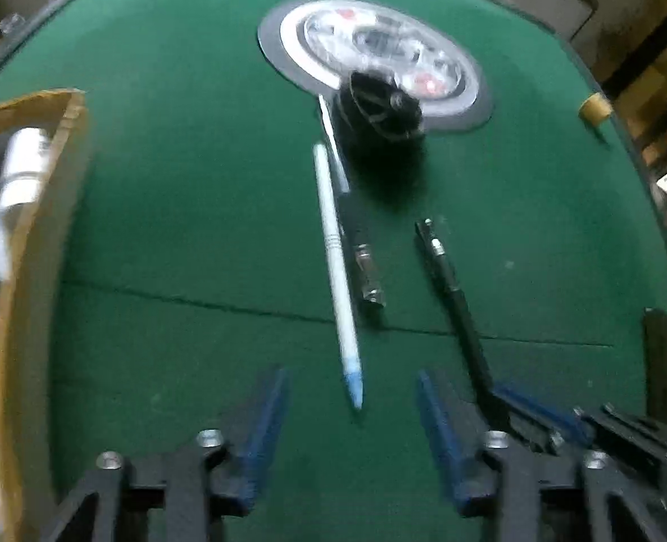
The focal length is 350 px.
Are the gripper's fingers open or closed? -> The gripper is open, with a clear gap between its fingers.
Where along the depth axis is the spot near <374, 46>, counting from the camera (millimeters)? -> 268
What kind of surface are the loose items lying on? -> A green tabletop
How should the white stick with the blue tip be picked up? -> Grip it gently across the middle of its thin shaft, taking care not to catch the dark pen-like item lying right beside it.
